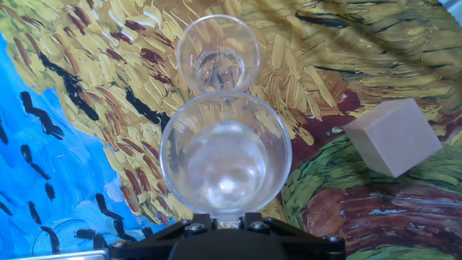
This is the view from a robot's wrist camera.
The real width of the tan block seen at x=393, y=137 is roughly 8 centimetres.
